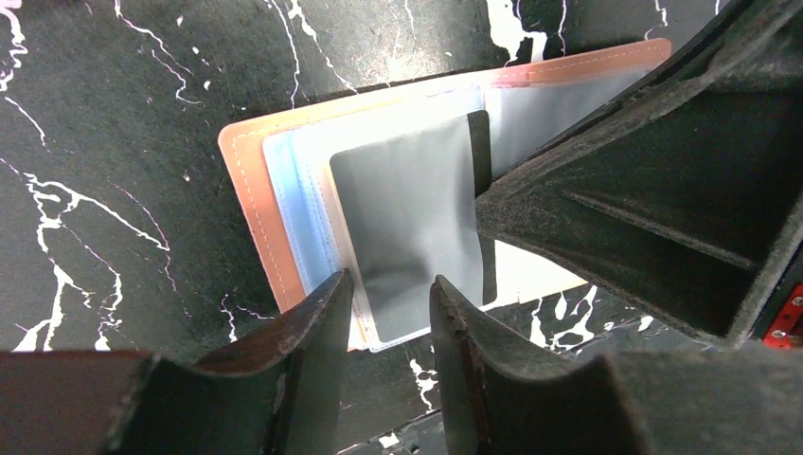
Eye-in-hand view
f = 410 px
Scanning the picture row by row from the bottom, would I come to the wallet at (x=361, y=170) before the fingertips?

no

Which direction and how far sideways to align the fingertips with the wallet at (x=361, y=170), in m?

0.008 left

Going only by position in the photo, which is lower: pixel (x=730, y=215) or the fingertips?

the fingertips

